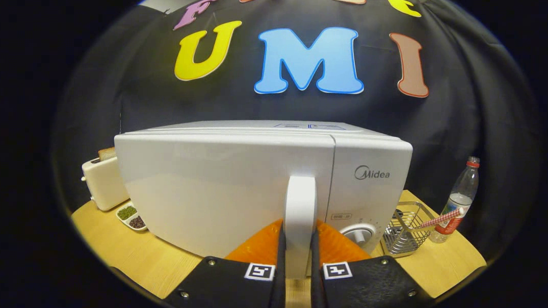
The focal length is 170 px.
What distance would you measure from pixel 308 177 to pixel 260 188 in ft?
0.119

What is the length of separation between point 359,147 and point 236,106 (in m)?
0.509

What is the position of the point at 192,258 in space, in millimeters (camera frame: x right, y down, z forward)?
(-148, 200, 203)

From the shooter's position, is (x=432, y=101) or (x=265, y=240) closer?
(x=265, y=240)

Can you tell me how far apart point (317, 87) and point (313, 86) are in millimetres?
12

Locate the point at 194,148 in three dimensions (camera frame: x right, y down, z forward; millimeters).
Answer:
(-64, -5, 124)

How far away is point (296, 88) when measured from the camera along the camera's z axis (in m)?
0.482

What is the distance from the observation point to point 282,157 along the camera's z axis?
0.112 metres

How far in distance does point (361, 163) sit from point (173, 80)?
30.20 inches

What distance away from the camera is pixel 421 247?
16.9 cm

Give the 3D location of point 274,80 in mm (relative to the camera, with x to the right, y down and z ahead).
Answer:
(-6, -270, 492)

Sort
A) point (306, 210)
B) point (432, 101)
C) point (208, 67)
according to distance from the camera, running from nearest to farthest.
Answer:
point (306, 210)
point (432, 101)
point (208, 67)

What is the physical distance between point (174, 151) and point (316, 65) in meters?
0.491

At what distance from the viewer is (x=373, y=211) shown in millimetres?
111

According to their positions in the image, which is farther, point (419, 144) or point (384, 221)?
point (419, 144)

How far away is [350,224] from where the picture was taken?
118 millimetres

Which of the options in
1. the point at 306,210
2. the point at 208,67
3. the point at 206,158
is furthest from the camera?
the point at 208,67

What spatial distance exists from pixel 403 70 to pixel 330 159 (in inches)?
21.74

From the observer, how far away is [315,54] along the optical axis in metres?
0.431

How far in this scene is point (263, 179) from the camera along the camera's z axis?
0.119 m

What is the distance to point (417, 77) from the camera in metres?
0.339

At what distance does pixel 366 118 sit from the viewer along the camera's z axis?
0.444 meters

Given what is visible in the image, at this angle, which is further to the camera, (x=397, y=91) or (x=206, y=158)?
(x=397, y=91)
